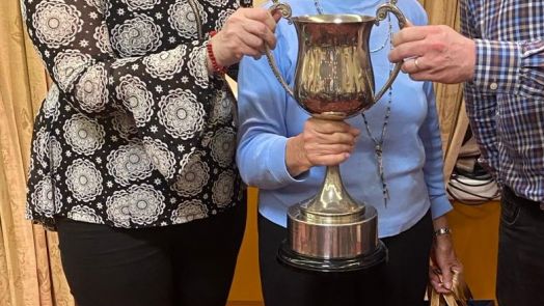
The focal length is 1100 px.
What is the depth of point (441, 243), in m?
2.515
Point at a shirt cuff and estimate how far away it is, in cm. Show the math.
Pixel: (497, 65)
Edges: (496, 92), (497, 42)
Size in the image = sqrt((497 - 496)^2 + (92 - 42)^2) = 50 px
True size: about 9.4 cm
Depth = focal length * true size / size in the image = 1100 * 9.4 / 50 = 206.8 cm
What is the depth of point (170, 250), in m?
2.313
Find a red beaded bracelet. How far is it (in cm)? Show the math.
Pixel: (213, 58)
Edges: (210, 31), (220, 75)
Size in the image = sqrt((220 - 210)^2 + (75 - 31)^2) = 45 px
True size: about 8.7 cm
Depth = focal length * true size / size in the image = 1100 * 8.7 / 45 = 212.7 cm
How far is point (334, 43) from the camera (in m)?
2.029
